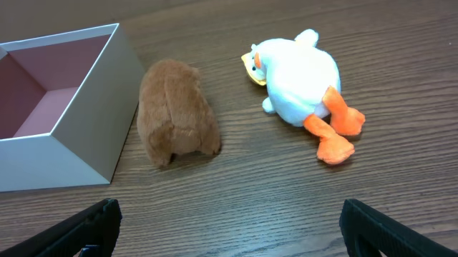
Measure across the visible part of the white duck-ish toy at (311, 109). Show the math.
Physical size ≈ 15.1 cm
Opposite edges: (274, 39), (340, 162)
Size in the image = √((340 − 274)² + (162 − 39)²) = 140 px
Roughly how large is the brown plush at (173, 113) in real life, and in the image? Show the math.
Physical size ≈ 9.7 cm
Opposite edges: (162, 61), (183, 153)
Size in the image = √((183 − 162)² + (153 − 61)²) = 94 px
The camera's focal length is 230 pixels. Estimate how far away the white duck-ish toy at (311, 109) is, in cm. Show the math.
Distance = focal length × physical size ÷ size in the image = 230 × 15.1 ÷ 140 = 24.8 cm
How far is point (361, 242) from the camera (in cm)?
8.1
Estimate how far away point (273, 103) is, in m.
0.253
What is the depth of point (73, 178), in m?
0.248
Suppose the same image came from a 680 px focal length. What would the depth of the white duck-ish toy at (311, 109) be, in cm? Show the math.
Distance = focal length × physical size ÷ size in the image = 680 × 15.1 ÷ 140 = 73.3 cm
